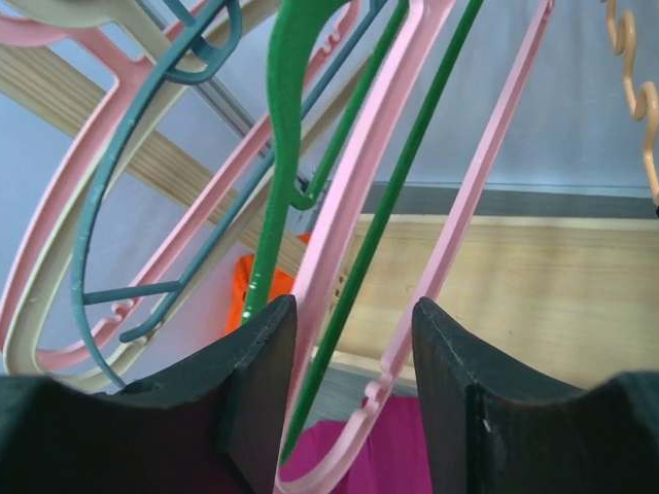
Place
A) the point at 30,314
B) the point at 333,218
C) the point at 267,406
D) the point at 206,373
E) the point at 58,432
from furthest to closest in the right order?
1. the point at 30,314
2. the point at 333,218
3. the point at 267,406
4. the point at 206,373
5. the point at 58,432

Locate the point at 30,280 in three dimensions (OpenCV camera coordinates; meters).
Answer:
(-0.177, 0.020, 0.275)

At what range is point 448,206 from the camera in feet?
2.293

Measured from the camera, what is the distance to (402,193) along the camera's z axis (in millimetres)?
757

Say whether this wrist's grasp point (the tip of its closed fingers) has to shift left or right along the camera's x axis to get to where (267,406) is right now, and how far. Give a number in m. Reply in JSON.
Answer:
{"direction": "left", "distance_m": 0.022}

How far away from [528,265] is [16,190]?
64.7 cm

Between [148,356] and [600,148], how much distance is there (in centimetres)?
71.6

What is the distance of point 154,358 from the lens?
72.5 centimetres

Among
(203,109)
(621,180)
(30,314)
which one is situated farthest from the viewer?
(203,109)

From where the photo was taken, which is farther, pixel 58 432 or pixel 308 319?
pixel 308 319

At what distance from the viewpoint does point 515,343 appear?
1.771ft

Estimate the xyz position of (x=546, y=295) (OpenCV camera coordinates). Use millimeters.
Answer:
(277, 62, 548)

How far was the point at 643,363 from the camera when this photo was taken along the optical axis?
46.1cm

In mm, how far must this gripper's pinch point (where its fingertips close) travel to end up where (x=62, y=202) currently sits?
222

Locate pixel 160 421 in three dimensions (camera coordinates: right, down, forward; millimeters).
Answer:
(-19, 20, 51)

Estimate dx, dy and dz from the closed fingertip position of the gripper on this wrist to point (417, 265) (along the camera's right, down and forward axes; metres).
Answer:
(0.127, 0.007, 0.516)

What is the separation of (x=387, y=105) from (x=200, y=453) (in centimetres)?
12.3

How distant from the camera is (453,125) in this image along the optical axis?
0.607 m

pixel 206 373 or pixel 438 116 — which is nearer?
pixel 206 373

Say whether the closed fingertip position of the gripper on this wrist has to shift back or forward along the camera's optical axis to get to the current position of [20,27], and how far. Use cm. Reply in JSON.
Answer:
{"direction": "forward", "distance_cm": 10.8}

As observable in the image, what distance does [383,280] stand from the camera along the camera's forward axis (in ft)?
2.244

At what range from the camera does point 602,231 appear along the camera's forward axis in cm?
51.5

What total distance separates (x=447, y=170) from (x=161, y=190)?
1.451 feet

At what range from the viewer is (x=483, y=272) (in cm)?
60.7

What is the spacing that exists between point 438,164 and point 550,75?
0.772 ft

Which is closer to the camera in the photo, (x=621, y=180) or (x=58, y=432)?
(x=58, y=432)

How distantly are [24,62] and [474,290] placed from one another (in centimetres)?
53.3
